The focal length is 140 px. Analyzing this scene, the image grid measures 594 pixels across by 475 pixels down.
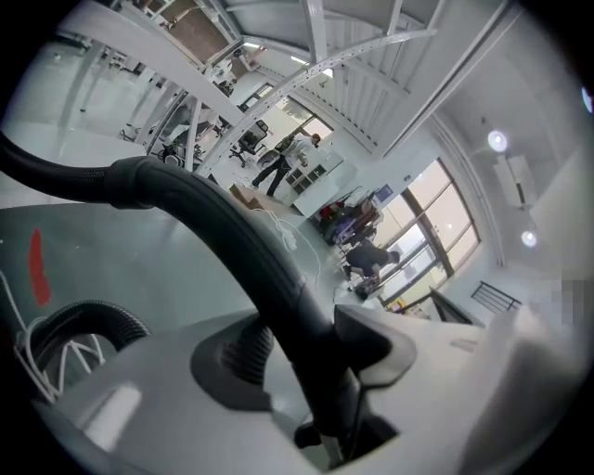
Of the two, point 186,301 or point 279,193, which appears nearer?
point 186,301

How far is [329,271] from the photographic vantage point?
1.485 meters

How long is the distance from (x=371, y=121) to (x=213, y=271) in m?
3.877

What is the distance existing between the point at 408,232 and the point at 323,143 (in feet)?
11.184

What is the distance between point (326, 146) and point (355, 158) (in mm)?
840

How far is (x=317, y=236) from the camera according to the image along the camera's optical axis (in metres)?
2.613

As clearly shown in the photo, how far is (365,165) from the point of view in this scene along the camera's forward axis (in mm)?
3150

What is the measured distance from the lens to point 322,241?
102.85 inches

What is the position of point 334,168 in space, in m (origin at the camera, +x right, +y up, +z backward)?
(0.802, 1.637, -3.038)

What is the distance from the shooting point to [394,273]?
3717mm

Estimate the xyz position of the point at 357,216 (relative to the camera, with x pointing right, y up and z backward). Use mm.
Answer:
(1274, 472, -2957)

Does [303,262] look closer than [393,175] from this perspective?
Yes

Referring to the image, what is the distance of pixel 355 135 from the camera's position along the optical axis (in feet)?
9.982

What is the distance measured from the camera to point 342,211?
2.970 m

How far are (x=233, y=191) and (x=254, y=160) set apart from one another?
8.657ft

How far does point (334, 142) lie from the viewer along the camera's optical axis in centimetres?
320.0

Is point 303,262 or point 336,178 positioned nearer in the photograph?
point 303,262

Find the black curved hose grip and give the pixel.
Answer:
(261, 261)
